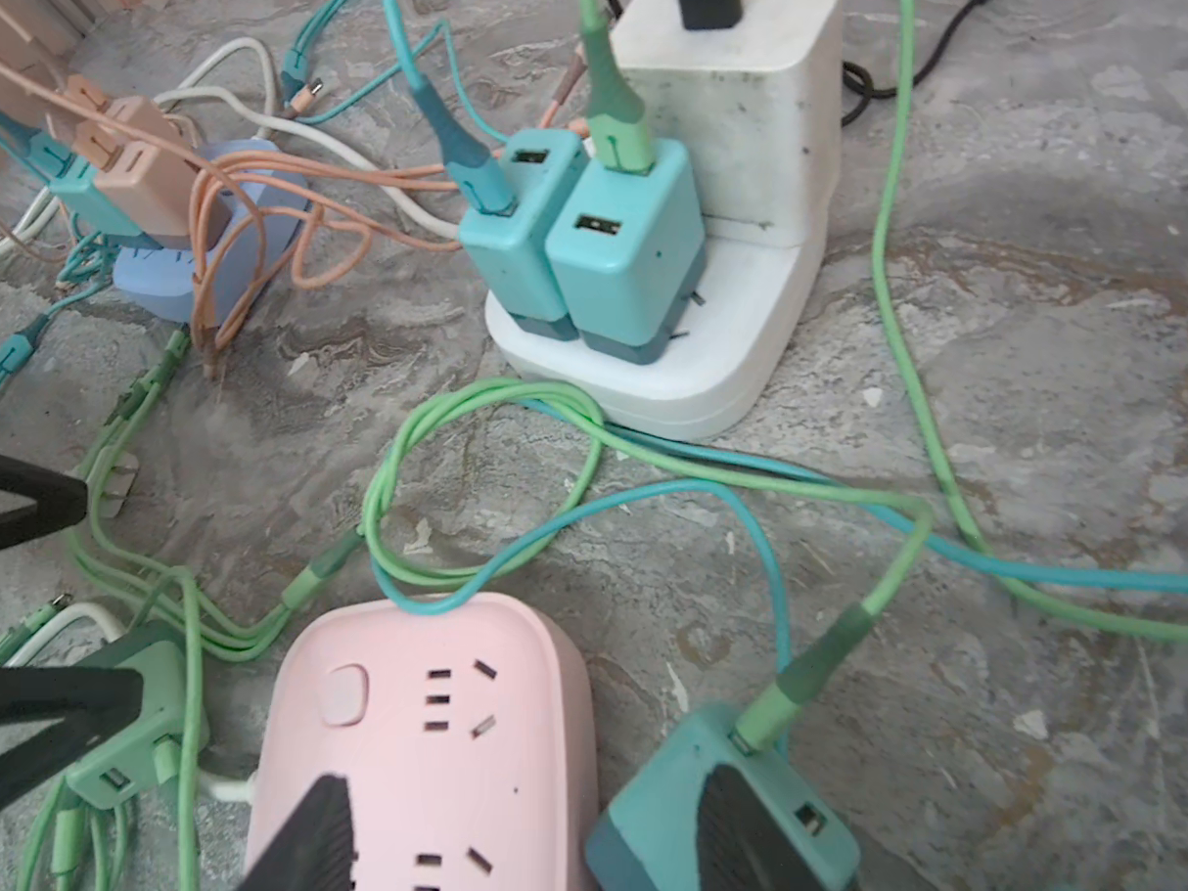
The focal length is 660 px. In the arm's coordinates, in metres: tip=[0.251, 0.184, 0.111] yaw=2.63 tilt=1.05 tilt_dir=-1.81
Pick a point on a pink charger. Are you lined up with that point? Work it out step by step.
Pink charger: pixel (445, 709)
Spot straight below the gripper: (632, 818)
Error right in the image ≈ -0.050 m
Error up in the image ≈ 0.026 m
Image right, in the arm's axes = (cos(yaw), sin(yaw)) = (cos(2.63), sin(2.63)) = (-0.872, 0.490)
Image up, in the arm's axes = (-sin(yaw), cos(yaw)) = (-0.490, -0.872)
Move = error right × image right + error up × image up = -0.050 × (-0.872, 0.490) + 0.026 × (-0.490, -0.872) = (0.031, -0.047) m
Goal = tip + move = (0.251, 0.184) + (0.031, -0.047) = (0.282, 0.137) m
Length of the move = √(0.031² + (-0.047)²) = 0.056 m
Lined up (within 0.02 m)? 0.056 ≥ 0.02, so no
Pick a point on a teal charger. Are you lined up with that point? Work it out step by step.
Teal charger: pixel (627, 233)
Spot straight below the gripper: (632, 818)
Error right in the image ≈ 0.024 m
Error up in the image ≈ 0.117 m
Image right, in the arm's axes = (cos(yaw), sin(yaw)) = (cos(2.63), sin(2.63)) = (-0.872, 0.490)
Image up, in the arm's axes = (-sin(yaw), cos(yaw)) = (-0.490, -0.872)
Move = error right × image right + error up × image up = 0.024 × (-0.872, 0.490) + 0.117 × (-0.490, -0.872) = (-0.078, -0.090) m
Goal = tip + move = (0.251, 0.184) + (-0.078, -0.090) = (0.173, 0.094) m
Length of the move = √((-0.078)² + (-0.090)²) = 0.119 m
Lined up (within 0.02 m)? 0.119 ≥ 0.02, so no
